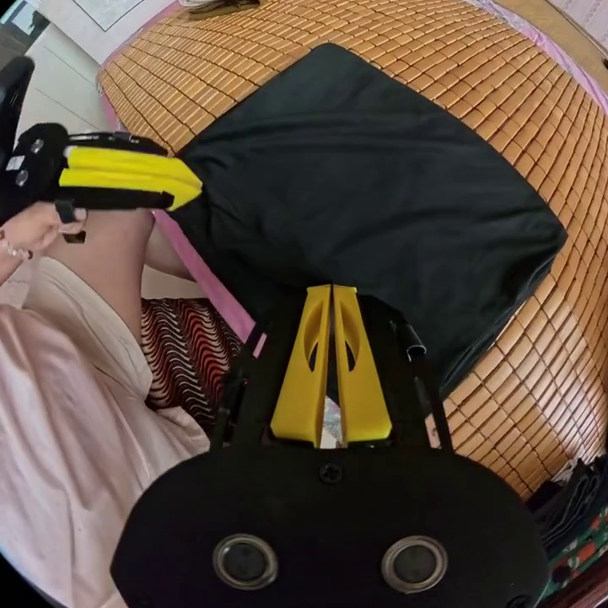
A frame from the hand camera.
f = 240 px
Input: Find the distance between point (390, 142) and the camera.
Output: 0.194 meters
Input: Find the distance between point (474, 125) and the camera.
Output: 0.183 meters
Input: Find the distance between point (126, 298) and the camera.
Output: 0.276 meters
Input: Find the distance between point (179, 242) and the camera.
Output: 0.282 meters
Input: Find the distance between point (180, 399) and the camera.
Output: 0.302 meters
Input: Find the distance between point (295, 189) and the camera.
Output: 0.218 meters
